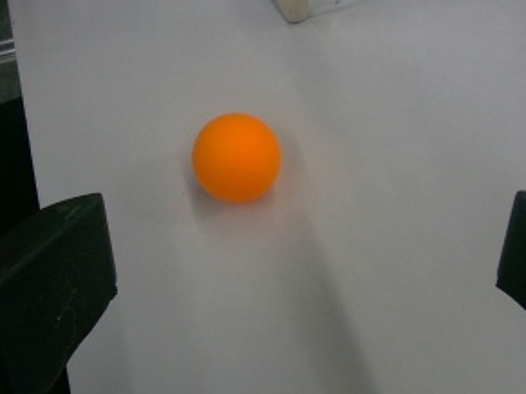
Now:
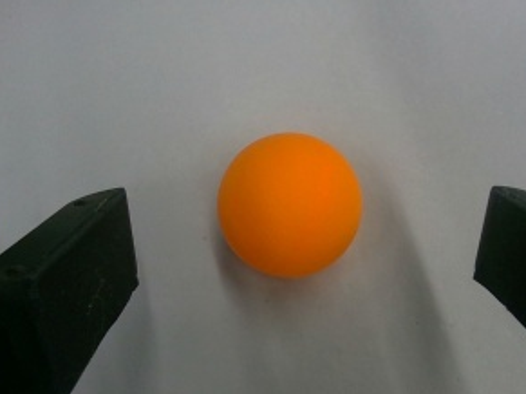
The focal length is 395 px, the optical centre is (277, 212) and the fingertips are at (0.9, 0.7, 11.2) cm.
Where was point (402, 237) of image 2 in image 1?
[311, 182]
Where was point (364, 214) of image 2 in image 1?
[282, 162]
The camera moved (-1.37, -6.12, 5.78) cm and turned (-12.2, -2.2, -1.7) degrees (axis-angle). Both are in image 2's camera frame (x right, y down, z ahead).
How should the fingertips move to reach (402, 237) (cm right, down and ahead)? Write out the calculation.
Match in image 1: (311, 182)
Lens distortion: small
With the camera's turn undone = (311, 182) rotated by (12.2, 2.2, 1.7) degrees = (330, 96)
Shift in y = 96 - 237 = -141 px
Pixels from centre = 96 - 212 = -116 px
Depth = (focal length * move down - pixels from centre * move ahead) / shift = (395 * (-6.12) - (-116) * 5.78) / (-141) = (-2417.4 - (-670.48)) / (-141) = -1746.92 / (-141) = 12.4 cm
Right of the camera = (x - centre x) * depth / focal length = (402 - 277) * 12.4 / 395 = 3.9 cm
Down from the camera = (y - centre y) * depth / focal length = (237 - 212) * 12.4 / 395 = 0.8 cm
From the fingertips = (right, down, depth) - fingertips = (3.9, 0.8, 12.4) - (0.9, 0.7, 11.2) = (3.0, 0.1, 1.2) cm
Between the fingers? maybe
